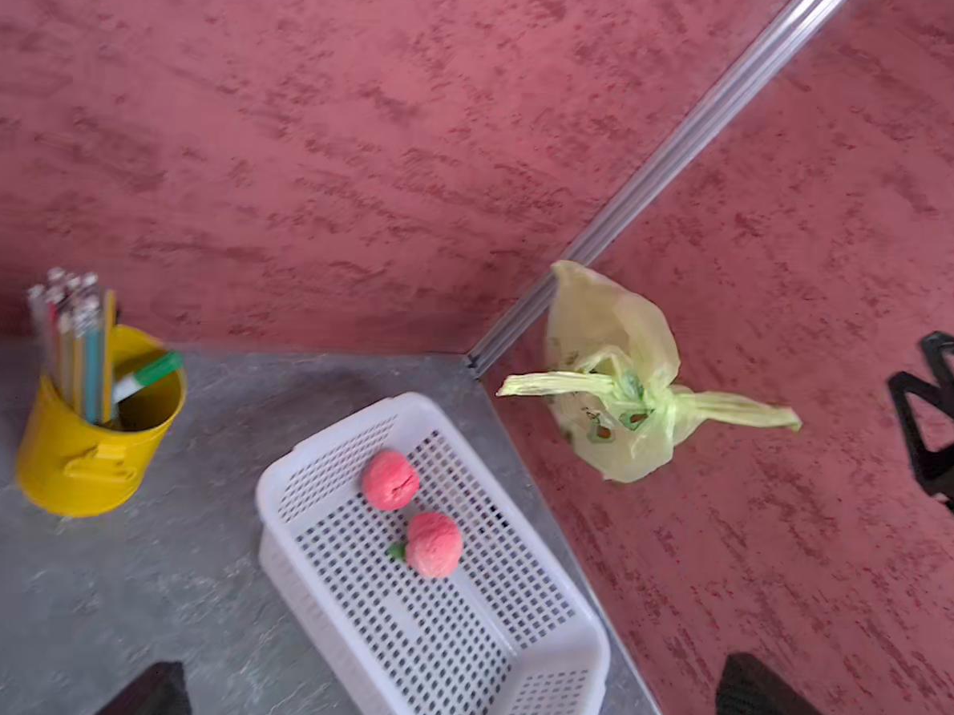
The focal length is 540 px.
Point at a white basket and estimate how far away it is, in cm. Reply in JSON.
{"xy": [466, 660], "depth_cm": 58.5}
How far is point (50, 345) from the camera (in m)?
0.341
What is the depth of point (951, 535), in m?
0.597
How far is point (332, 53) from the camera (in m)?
0.429
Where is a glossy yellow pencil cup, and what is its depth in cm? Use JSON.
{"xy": [80, 470], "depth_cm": 39.0}
